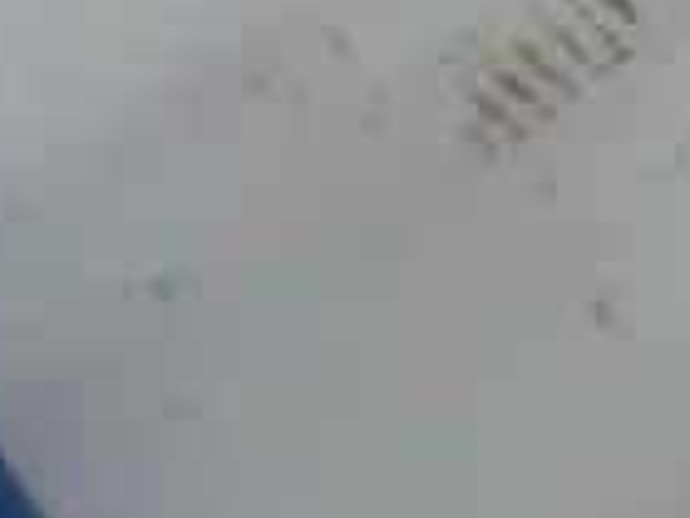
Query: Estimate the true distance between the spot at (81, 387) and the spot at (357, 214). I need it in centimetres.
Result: ~10.9 cm
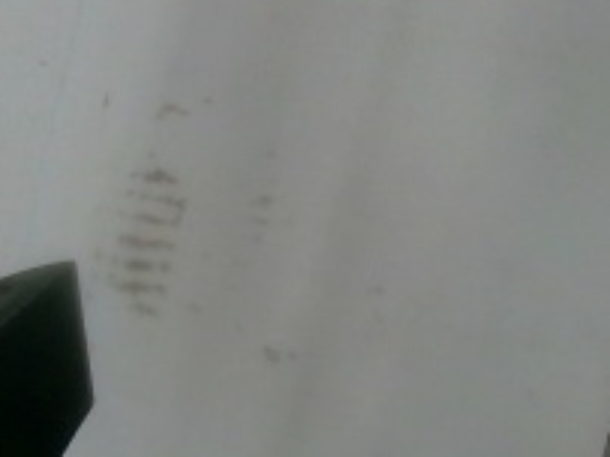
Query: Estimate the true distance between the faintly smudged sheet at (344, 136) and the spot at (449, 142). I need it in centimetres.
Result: ~5.0 cm
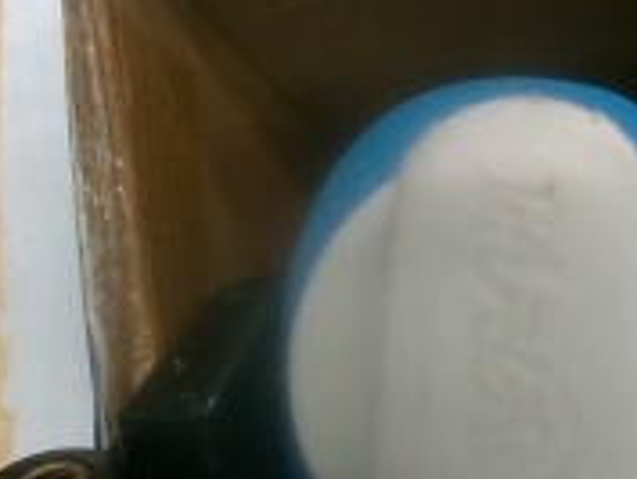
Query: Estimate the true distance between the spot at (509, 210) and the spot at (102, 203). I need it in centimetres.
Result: ~5.7 cm
